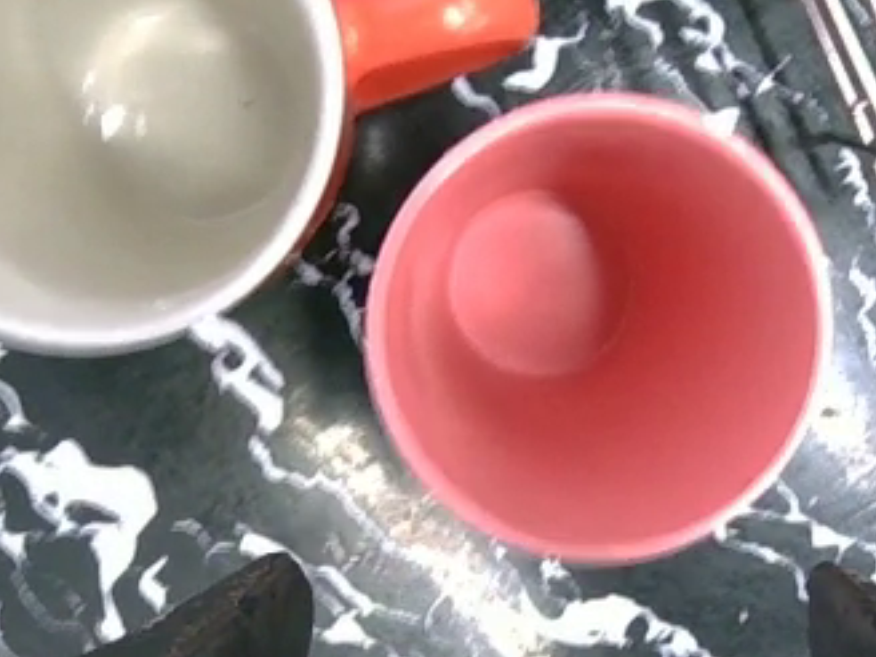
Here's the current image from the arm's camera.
Towing the smooth round salmon-pink cup located at (599, 335) and the handle away from the lens together, is the smooth round salmon-pink cup located at (599, 335) the trailing one?
(a) no (b) yes
a
If the camera were pointing due north, would the orange-red cup located at (81, 129) be west or east of the handle?
(a) east (b) west
b
If the next step is grabbing the orange-red cup located at (81, 129), which way, right or left in the camera image, should the gripper head?
(a) left (b) right
a
If the arm swaps the places of the smooth round salmon-pink cup located at (599, 335) and the handle, which way does the smooth round salmon-pink cup located at (599, 335) travel in the image, right or left?
(a) left (b) right
a
With fake shallow focus locked on the nearest part of the scene, which of the handle or the smooth round salmon-pink cup located at (599, 335) would look softer?
(a) the handle (b) the smooth round salmon-pink cup
b
